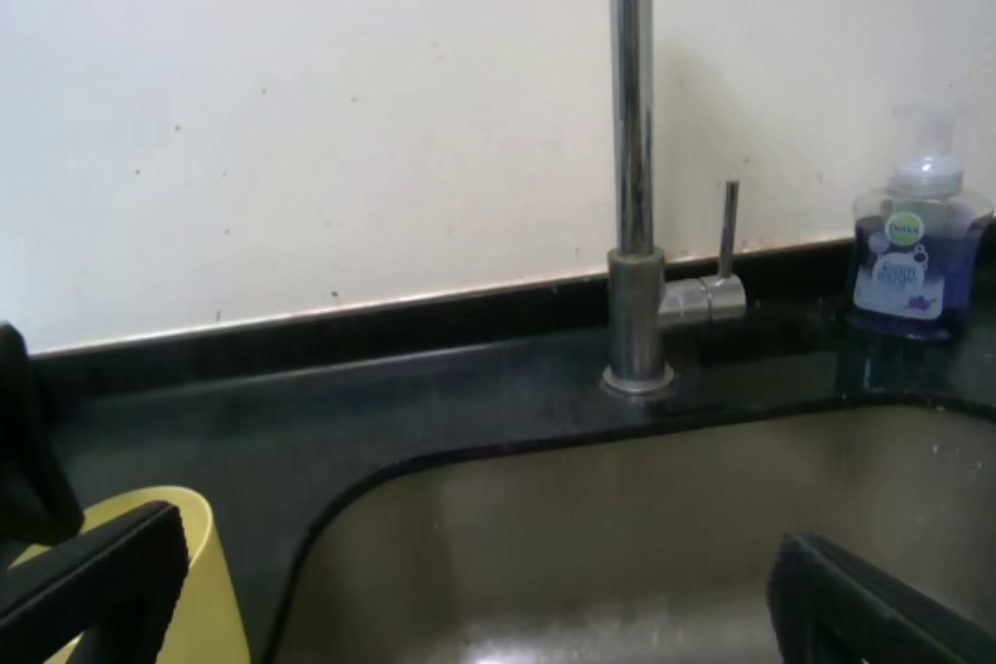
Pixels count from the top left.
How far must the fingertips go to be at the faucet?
About 13 in

